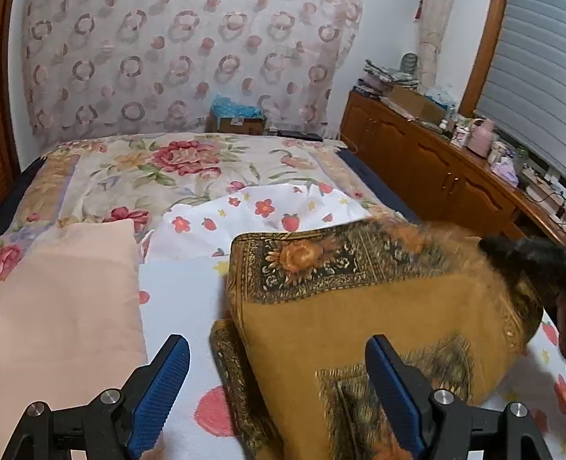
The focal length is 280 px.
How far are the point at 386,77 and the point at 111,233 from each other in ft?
6.556

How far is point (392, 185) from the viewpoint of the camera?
1.720m

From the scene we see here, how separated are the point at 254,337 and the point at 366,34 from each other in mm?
2285

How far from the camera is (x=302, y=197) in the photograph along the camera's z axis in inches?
29.44

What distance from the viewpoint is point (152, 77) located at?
1.475m

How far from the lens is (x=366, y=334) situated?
156 mm

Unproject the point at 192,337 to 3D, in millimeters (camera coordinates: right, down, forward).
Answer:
(-65, 75, 185)

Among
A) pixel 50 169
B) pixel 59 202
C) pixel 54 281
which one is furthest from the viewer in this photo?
pixel 50 169

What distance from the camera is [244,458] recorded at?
0.125m

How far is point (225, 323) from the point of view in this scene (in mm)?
180

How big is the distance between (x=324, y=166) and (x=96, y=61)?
5.014 ft

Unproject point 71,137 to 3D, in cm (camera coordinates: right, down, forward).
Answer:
(-139.7, -67.8, 145.4)

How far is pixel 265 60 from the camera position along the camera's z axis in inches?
65.64

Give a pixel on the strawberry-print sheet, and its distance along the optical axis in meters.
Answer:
(191, 419), 0.138 meters

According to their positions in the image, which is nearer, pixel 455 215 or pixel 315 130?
pixel 455 215

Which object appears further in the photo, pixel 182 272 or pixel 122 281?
pixel 182 272

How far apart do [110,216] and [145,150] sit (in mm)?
445

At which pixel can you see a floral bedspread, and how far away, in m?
[155,170], 0.896 m

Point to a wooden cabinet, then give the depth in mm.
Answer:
(436,165), 1375 mm

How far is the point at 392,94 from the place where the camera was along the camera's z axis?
1.652 meters

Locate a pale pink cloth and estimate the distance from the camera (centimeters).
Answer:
(52, 327), 13.2 centimeters
